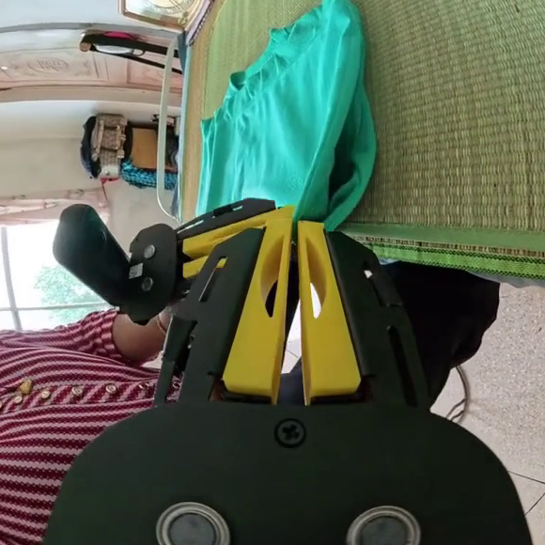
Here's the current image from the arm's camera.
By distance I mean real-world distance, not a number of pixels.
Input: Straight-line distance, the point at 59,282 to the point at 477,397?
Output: The point at 477,397 lies at a distance from the point at 59,282 of about 147.3 in.
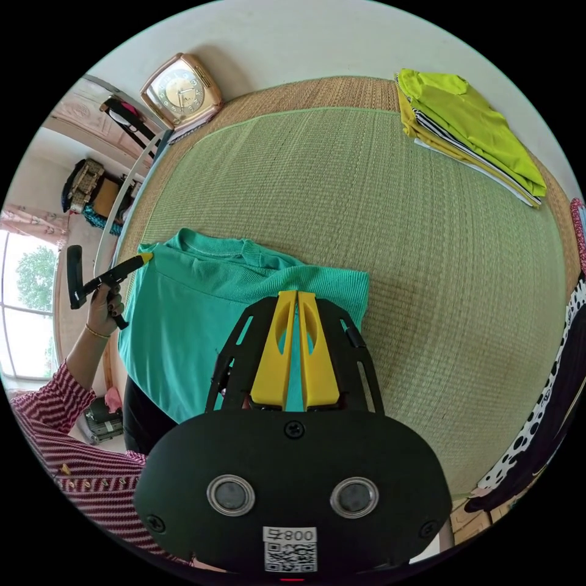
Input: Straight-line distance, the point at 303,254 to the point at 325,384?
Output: The point at 325,384 lies at a distance from the point at 303,254 of about 7.6 in.
